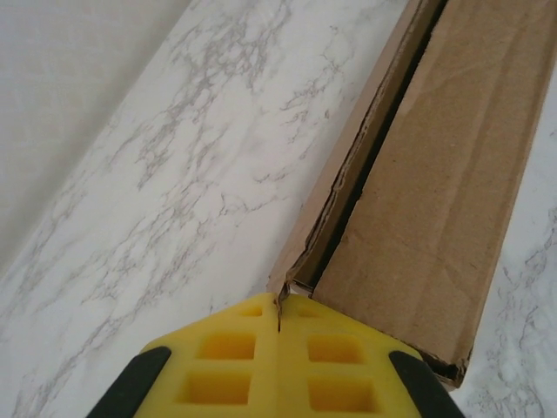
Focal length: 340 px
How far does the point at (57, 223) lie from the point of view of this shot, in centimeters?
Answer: Approximately 49.1 centimeters.
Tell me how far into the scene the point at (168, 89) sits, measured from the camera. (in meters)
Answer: Approximately 0.544 meters.
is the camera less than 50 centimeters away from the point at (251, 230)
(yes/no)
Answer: Yes.
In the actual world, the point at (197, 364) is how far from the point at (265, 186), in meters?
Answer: Approximately 0.310 meters.
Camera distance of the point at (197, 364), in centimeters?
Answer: Approximately 6.1 centimeters.
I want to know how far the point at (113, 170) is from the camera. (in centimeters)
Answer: Approximately 49.8 centimeters.
